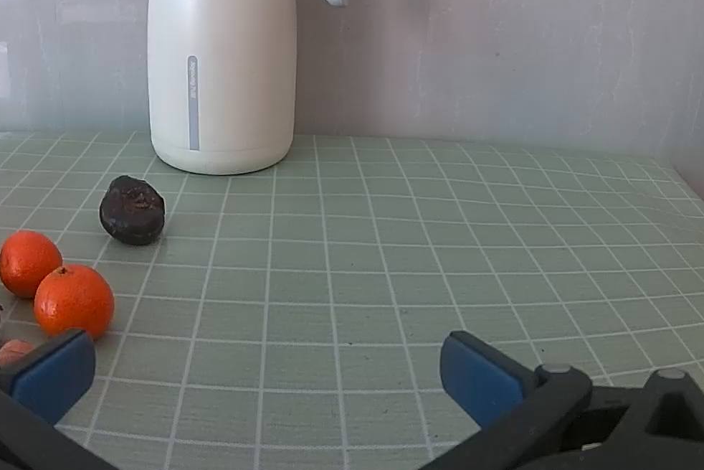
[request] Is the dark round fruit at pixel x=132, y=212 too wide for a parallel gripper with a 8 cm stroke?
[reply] Nope.
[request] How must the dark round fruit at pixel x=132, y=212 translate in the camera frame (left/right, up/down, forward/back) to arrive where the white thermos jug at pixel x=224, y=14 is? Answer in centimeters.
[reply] 5.6 to the right / 15.2 up / 4.5 forward
